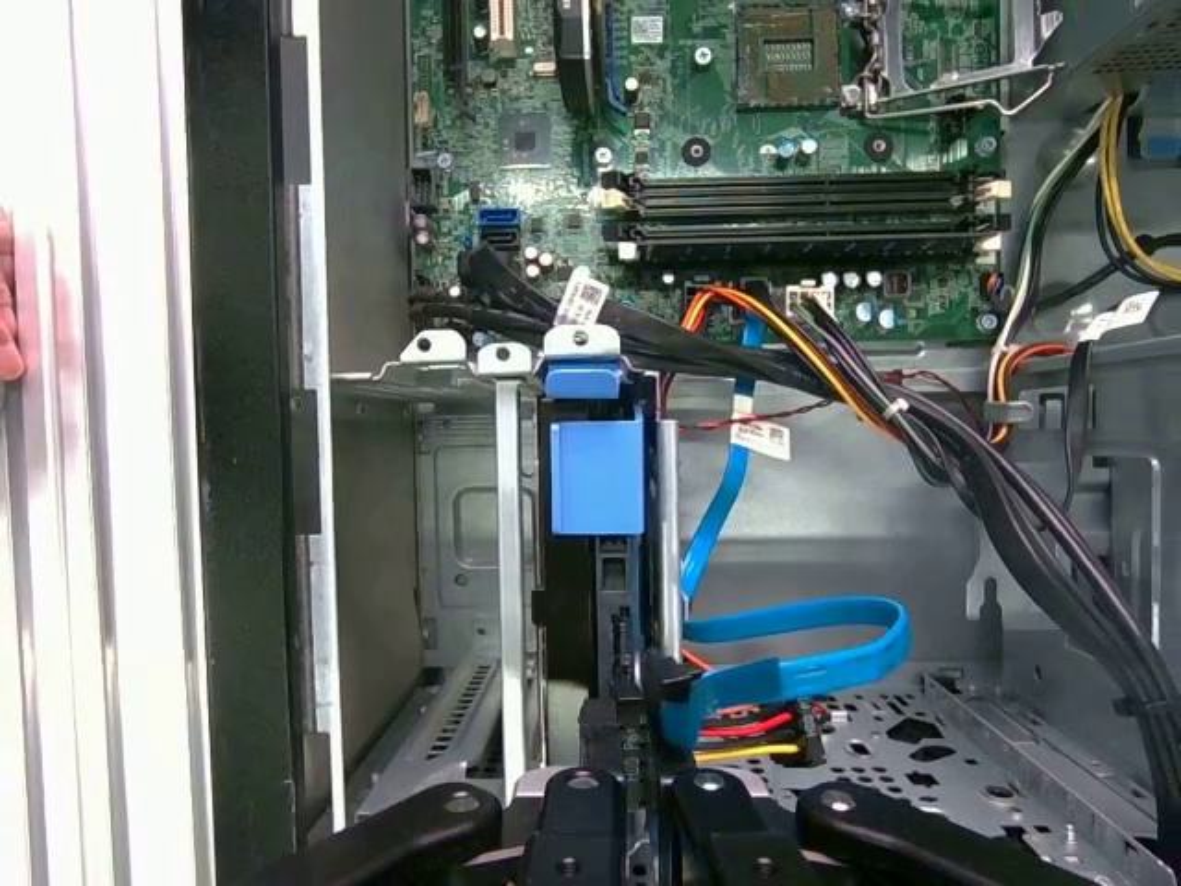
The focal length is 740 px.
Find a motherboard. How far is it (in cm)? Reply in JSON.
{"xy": [670, 146], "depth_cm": 30.5}
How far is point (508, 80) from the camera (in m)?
0.307
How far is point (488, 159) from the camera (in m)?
0.307
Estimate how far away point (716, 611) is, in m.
0.329
